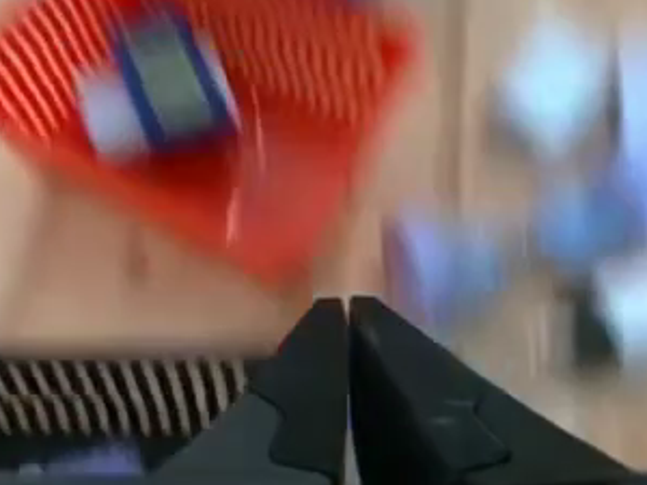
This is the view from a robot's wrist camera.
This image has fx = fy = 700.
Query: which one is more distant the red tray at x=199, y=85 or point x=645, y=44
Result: Probably point x=645, y=44.
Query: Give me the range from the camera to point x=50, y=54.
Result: Somewhere near 10.8 inches.
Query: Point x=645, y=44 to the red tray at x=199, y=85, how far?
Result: I'd say 8.7 inches.
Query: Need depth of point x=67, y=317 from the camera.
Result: About 10.4 inches from the camera.
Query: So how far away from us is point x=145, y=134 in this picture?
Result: 10.8 inches from the camera.
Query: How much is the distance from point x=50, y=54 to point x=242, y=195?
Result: ~3.8 inches
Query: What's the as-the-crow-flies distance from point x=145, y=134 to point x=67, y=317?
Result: It's about 3.0 inches.
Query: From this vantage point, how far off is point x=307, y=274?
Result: The depth is 10.9 inches.
